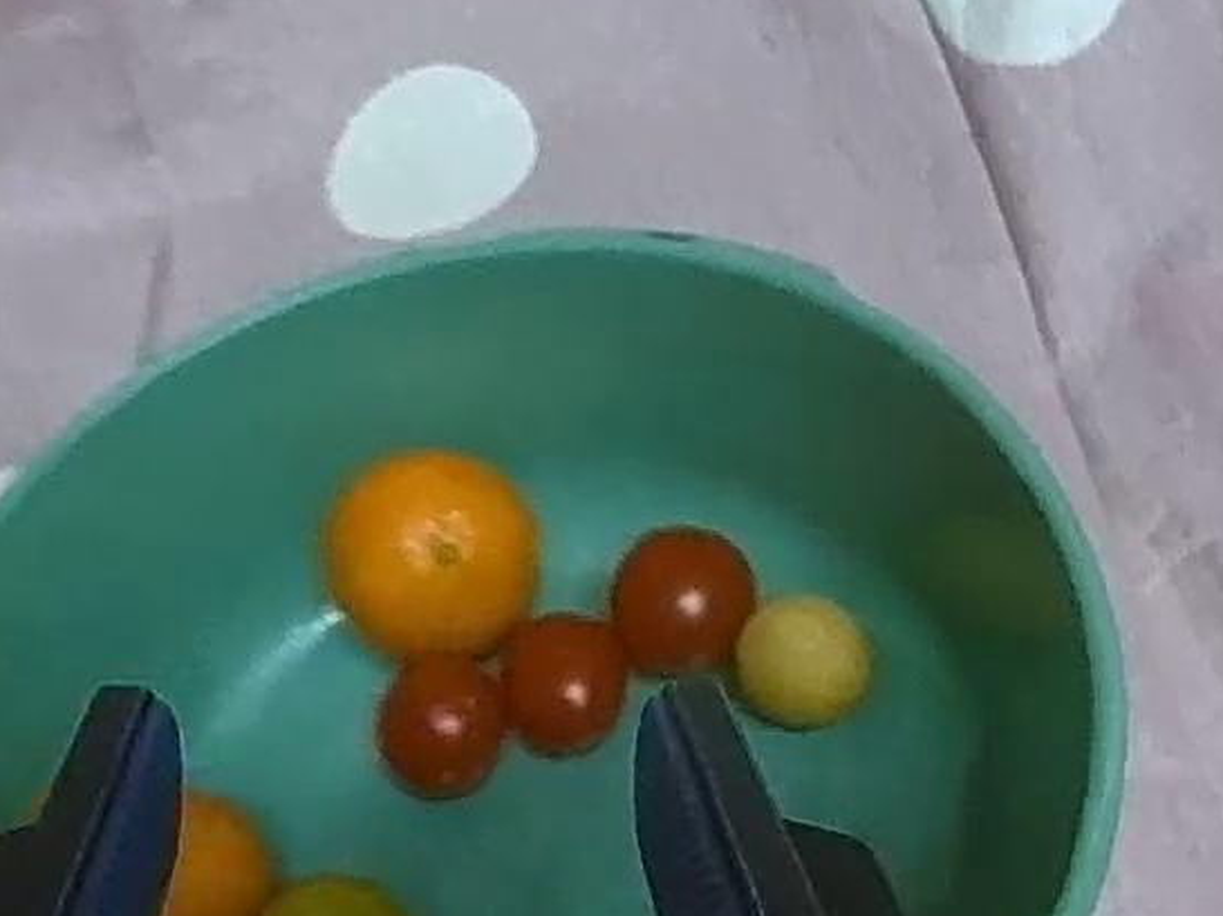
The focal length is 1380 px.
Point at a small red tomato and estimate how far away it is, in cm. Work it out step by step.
Location: (679, 590)
Edge pixels: (610, 600), (755, 600)
Apparent size = 755 - 610 = 145 px
Physical size ~ 3.0 cm
Distance from the camera = focal length * physical size / apparent size = 1380 * 3.0 / 145 = 28.6 cm
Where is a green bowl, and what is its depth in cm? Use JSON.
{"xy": [643, 377], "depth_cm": 28.0}
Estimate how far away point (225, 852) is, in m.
0.25
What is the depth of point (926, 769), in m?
0.24
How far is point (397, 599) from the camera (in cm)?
28.0
